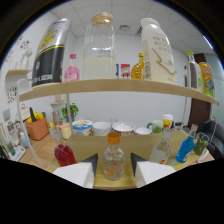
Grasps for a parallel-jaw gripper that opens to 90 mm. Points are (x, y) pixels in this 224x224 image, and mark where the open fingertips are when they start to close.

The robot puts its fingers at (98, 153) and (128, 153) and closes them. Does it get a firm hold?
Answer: Yes

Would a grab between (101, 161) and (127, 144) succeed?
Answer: Yes

